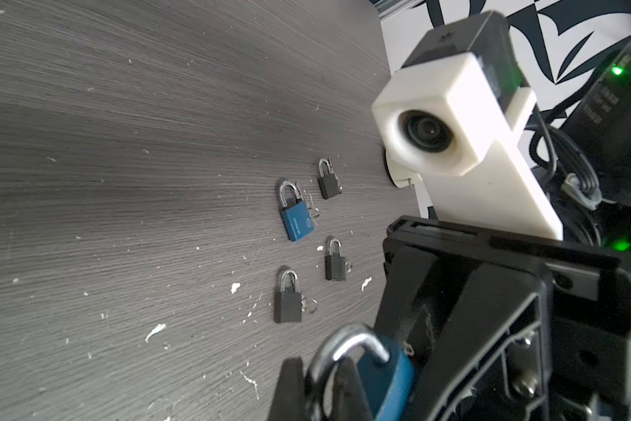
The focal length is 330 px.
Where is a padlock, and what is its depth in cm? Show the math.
Location: (296, 217)
Edge pixels: (284, 181), (302, 236)
Span in the image = sqrt((302 - 284)^2 + (236 - 181)^2) = 58 px
True span: about 6.5 cm
Distance from the camera = focal length * true span / span in the image = 330 * 6.5 / 58 = 37.0 cm
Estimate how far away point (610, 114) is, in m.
0.15
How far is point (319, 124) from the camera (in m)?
0.47
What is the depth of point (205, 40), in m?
0.34
